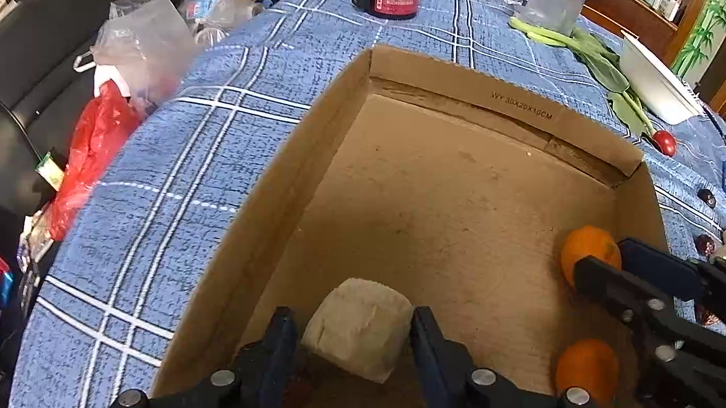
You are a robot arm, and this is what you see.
front-most of the pale sugarcane chunk @ (x=355, y=333), the cardboard box @ (x=461, y=202) ... the pale sugarcane chunk
grip width for the pale sugarcane chunk @ (x=355, y=333) ... 3.1 centimetres
estimated depth of the worktop @ (x=154, y=169) ... 16.2 centimetres
